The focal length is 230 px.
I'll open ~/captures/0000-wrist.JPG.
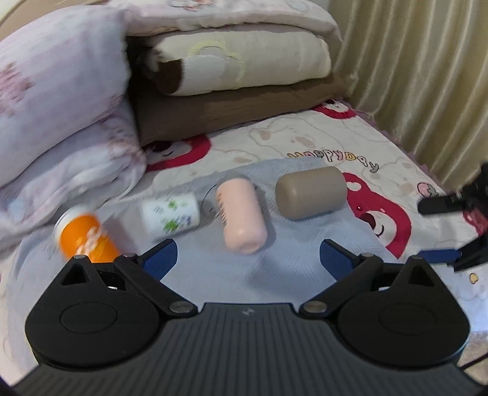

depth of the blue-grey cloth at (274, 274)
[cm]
30.3 centimeters.
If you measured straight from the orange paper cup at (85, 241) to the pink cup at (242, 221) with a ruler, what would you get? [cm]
Roughly 21.4 centimeters in a straight line.
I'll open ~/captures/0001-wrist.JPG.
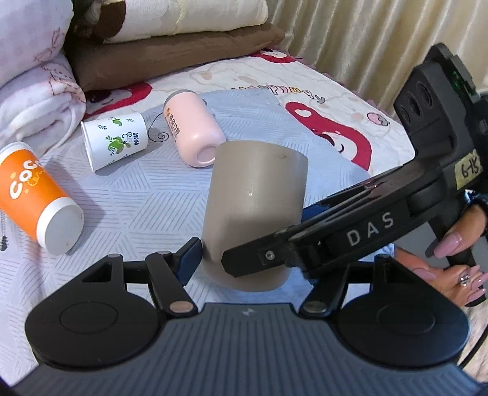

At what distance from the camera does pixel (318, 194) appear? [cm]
Pixel (318, 194) sits about 29.0 centimeters away.
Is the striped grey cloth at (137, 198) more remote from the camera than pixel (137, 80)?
no
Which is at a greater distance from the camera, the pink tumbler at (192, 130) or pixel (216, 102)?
My answer is pixel (216, 102).
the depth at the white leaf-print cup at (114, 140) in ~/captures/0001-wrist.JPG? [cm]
I'd estimate 22.6 centimeters.
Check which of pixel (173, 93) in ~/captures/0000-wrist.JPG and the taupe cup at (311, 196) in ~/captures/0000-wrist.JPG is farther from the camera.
Pixel (173, 93) in ~/captures/0000-wrist.JPG is further.
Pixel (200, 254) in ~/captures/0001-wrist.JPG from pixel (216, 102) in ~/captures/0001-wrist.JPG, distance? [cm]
Around 31.7 centimeters.
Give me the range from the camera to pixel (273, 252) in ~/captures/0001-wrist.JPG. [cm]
It's 10.4 centimeters away.
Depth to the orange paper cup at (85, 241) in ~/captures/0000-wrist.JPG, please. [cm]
Looks like 23.4 centimeters.
